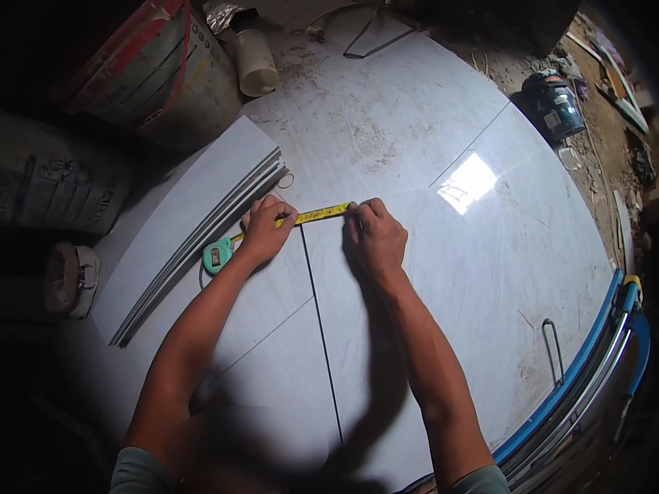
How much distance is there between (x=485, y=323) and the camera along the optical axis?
0.41 m

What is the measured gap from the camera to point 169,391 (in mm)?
231

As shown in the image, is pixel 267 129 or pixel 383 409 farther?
pixel 267 129

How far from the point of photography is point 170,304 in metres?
0.51

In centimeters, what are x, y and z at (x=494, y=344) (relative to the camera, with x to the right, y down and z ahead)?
(34.1, 18.6, 40.6)

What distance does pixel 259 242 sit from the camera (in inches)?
15.57

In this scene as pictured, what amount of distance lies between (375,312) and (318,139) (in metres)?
0.35

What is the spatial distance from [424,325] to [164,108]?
21.35 inches

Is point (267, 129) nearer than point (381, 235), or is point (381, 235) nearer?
point (381, 235)

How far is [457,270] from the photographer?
0.43 meters

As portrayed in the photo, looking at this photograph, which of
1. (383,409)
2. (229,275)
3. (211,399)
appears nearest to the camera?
(229,275)

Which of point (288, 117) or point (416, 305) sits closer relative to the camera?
point (416, 305)

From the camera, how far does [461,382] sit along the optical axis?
0.28 meters

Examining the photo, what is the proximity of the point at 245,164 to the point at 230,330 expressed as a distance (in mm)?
330

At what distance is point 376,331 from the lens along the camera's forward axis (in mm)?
431

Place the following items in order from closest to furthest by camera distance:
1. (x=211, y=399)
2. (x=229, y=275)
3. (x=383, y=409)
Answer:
(x=229, y=275)
(x=383, y=409)
(x=211, y=399)

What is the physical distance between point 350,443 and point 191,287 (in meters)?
0.51

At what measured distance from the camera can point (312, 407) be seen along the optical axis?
17.38 inches

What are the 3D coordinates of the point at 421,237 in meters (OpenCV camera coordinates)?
(0.167, -0.020, 0.439)

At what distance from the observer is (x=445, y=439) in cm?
22.0

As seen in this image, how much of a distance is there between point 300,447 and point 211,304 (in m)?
0.40

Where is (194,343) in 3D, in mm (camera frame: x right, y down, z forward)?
(-175, 125, 280)

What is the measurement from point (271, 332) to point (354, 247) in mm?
229
